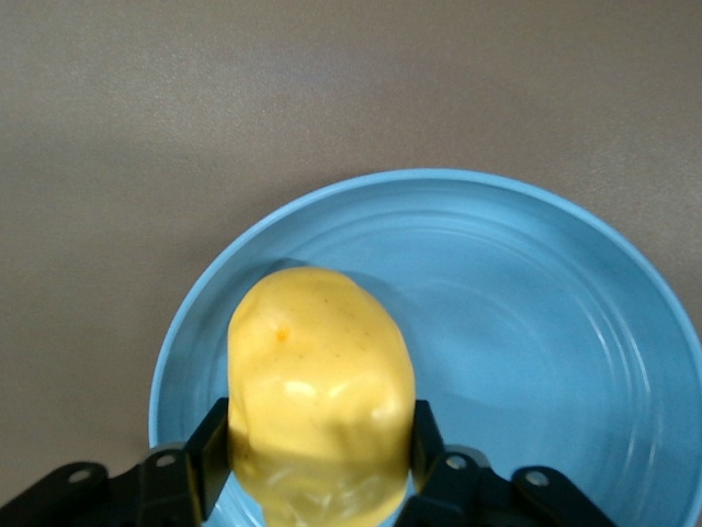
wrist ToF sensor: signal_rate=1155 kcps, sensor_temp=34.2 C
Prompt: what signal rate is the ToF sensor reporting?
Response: 1155 kcps

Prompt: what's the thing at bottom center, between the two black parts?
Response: a shiny yellow potato-like object

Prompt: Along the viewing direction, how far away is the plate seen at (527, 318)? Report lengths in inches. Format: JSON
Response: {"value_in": 6.4}

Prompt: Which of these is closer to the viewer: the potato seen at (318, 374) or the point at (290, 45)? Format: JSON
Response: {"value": "potato seen at (318, 374)"}

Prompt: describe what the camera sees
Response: A black gripper has its fingers on either side of a shiny yellow, potato-like object over a blue plate on a brownish-gray surface.

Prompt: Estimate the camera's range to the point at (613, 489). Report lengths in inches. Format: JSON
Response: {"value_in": 6.5}

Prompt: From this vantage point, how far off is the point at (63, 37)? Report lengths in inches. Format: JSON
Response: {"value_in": 6.1}

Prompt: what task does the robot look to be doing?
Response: Picking up or placing a yellow object at a blue plate.

